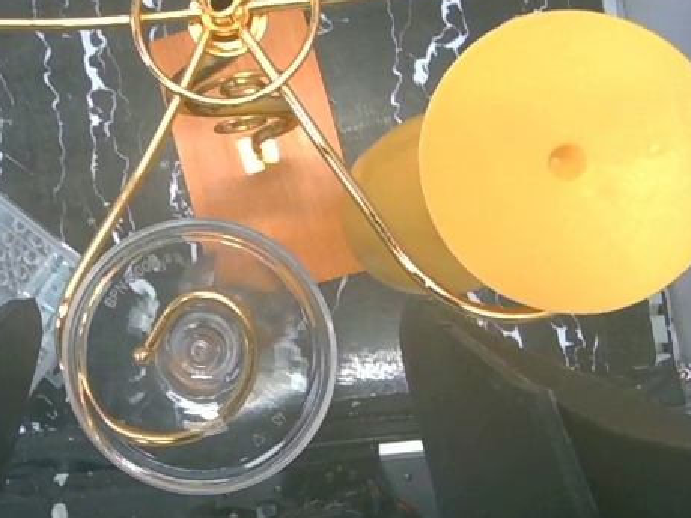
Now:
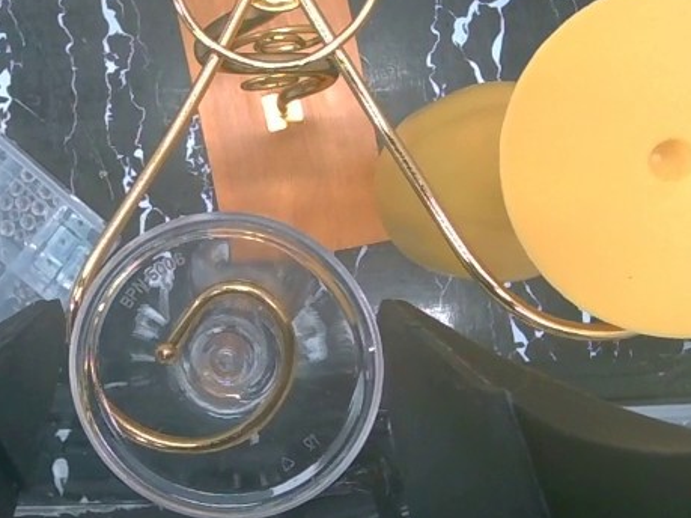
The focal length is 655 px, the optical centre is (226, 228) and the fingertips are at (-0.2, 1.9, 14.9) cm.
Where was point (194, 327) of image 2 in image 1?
[170, 326]
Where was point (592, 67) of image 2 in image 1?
[491, 87]
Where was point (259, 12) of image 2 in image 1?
[216, 59]
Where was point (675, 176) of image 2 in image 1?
[571, 176]
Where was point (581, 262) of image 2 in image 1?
[497, 254]
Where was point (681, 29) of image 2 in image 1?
[562, 52]
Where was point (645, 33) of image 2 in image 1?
[533, 57]
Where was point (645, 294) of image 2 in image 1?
[552, 276]
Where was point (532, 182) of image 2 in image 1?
[449, 188]
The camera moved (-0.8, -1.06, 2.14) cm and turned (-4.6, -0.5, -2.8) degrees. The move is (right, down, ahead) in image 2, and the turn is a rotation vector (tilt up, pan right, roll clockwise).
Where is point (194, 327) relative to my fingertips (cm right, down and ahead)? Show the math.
Match in image 1: (170, 326)
Lens distortion: small
Without the rotation = (170, 326) rotated by (4.6, 0.5, 2.8) degrees = (173, 270)
Shift in y = 270 - 327 = -57 px
Pixels from centre = 270 - 228 = 42 px
Depth = (focal length * move down - pixels from centre * move ahead) / shift = (655 * (-1.06) - 42 * 2.14) / (-57) = (-694.3 - 89.88) / (-57) = -784.18 / (-57) = 13.8 cm
Right of the camera = (x - centre x) * depth / focal length = (194 - 226) * 13.8 / 655 = -0.7 cm
Down from the camera = (y - centre y) * depth / focal length = (327 - 228) * 13.8 / 655 = 2.1 cm
From the fingertips = (right, down, depth) - fingertips = (-0.7, 2.1, 13.8) - (-0.2, 1.9, 14.9) = (-0.5, 0.2, -1.1) cm
Would closing now pinch that exact spot? yes
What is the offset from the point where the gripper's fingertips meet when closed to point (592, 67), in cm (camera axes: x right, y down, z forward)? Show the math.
Match in image 1: (491, 87)
Lens distortion: small
Without the rotation = (491, 87) rotated by (4.6, 0.5, 2.8) degrees = (511, 44)
Shift in x = 511 - 592 = -81 px
Pixels from centre = 511 - 226 = 285 px
Depth = (focal length * move right - pixels from centre * move ahead) / shift = (655 * (-0.8) - 285 * 2.14) / (-81) = (-524 - 609.9) / (-81) = -1133.9 / (-81) = 14.0 cm
Right of the camera = (x - centre x) * depth / focal length = (592 - 226) * 14.0 / 655 = 7.8 cm
Down from the camera = (y - centre y) * depth / focal length = (67 - 228) * 14.0 / 655 = -3.4 cm
From the fingertips = (right, down, depth) - fingertips = (7.8, -3.4, 14.0) - (-0.2, 1.9, 14.9) = (8.0, -5.3, -0.9) cm
Would closing now pinch that exact spot? no
